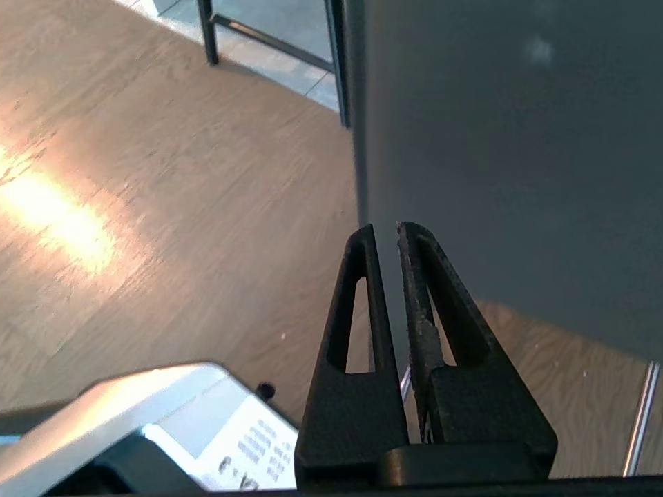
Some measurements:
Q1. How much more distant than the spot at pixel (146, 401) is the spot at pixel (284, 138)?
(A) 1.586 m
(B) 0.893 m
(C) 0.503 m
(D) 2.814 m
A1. C

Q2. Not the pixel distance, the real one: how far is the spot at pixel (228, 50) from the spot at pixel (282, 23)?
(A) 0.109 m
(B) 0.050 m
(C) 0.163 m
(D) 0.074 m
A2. C

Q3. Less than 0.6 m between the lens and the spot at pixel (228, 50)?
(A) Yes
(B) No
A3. B

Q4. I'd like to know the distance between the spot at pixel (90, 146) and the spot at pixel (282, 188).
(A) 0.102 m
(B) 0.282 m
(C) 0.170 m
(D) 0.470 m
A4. D

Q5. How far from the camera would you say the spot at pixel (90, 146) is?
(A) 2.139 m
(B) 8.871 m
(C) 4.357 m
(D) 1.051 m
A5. D

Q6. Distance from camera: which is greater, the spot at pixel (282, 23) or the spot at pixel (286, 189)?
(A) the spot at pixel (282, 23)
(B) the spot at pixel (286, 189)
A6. A

